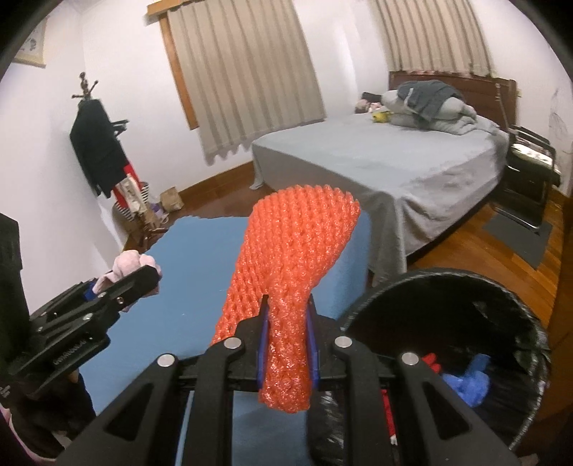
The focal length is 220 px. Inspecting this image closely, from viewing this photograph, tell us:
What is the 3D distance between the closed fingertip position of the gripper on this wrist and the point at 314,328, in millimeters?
43

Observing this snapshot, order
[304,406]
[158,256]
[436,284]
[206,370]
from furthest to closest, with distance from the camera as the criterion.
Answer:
1. [158,256]
2. [436,284]
3. [304,406]
4. [206,370]

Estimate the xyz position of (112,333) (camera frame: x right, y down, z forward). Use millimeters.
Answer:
(-398, 203, 353)

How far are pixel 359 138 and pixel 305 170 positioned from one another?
44.8 cm

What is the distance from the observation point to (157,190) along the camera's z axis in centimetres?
224.0

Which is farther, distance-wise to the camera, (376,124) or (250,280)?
(376,124)

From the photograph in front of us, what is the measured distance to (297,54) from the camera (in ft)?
6.424

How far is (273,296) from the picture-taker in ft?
0.339

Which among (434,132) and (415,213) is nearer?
(415,213)

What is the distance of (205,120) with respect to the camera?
2.034 metres

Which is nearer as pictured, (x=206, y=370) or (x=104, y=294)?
(x=206, y=370)

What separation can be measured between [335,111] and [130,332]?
3.231m

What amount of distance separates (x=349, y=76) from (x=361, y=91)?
31.0cm

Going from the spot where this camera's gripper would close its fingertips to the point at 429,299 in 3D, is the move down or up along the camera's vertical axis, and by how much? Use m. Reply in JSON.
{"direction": "down", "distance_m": 0.052}

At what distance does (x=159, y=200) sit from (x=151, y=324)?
2.395m

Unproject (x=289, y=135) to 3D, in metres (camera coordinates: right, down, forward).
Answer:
(0.023, -0.907, 1.689)

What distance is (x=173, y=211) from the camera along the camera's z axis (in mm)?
2334

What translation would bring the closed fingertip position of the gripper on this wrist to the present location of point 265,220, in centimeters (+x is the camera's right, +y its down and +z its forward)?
(-1.7, -5.3, 2.8)

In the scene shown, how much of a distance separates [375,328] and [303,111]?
277.7cm

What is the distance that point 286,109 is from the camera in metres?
2.328

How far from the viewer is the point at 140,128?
1.784 metres

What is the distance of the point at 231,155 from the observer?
2.417 m

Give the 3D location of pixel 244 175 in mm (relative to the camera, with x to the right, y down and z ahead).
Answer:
(-515, -835, 2561)

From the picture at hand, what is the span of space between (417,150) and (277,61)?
6.998ft

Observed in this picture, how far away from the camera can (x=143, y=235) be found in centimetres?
175.8

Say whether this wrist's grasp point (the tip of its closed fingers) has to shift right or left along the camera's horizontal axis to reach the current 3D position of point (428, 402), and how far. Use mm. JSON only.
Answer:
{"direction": "right", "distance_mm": 43}

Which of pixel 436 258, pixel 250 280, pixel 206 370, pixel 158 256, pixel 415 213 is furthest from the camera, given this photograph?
pixel 436 258
